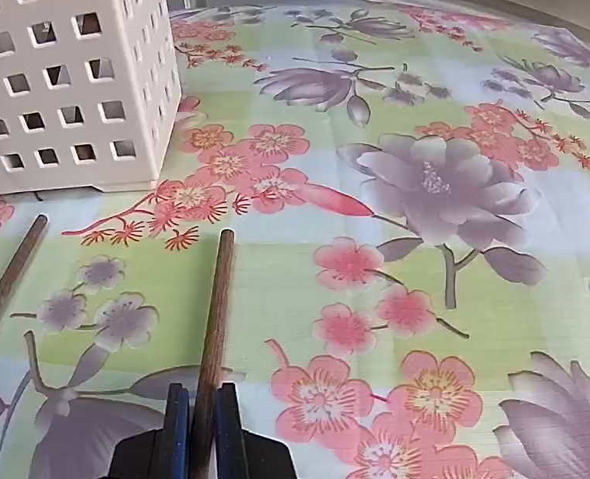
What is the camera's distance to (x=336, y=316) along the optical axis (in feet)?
0.500

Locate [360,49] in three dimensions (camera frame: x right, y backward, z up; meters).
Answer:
(0.048, -0.301, 0.126)

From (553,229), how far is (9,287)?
8.65 inches

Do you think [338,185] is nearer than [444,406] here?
No

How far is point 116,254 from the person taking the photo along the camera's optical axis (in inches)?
6.71

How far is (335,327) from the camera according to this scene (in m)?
0.149

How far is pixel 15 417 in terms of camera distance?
122 millimetres

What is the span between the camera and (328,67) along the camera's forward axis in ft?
0.918

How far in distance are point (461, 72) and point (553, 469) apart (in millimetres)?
240

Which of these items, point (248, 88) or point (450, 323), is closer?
point (450, 323)

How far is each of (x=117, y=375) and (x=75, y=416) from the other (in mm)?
18

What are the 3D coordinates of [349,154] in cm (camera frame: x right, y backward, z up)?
(2.5, -21.5, 3.8)

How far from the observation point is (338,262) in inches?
6.64

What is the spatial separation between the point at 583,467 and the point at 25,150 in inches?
9.15

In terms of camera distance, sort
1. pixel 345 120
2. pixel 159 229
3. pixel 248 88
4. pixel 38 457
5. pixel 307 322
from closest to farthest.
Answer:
1. pixel 38 457
2. pixel 307 322
3. pixel 159 229
4. pixel 345 120
5. pixel 248 88

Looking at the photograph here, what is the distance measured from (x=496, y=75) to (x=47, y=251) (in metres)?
0.283

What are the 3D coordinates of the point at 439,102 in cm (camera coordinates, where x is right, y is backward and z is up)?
(8.2, -25.3, 7.6)

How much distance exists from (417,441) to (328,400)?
0.094ft

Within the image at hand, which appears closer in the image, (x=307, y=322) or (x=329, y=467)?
(x=329, y=467)

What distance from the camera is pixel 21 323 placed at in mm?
147

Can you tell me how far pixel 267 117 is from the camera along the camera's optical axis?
23.7 centimetres

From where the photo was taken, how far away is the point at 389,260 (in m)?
0.170

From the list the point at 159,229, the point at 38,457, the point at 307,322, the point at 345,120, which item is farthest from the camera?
the point at 345,120
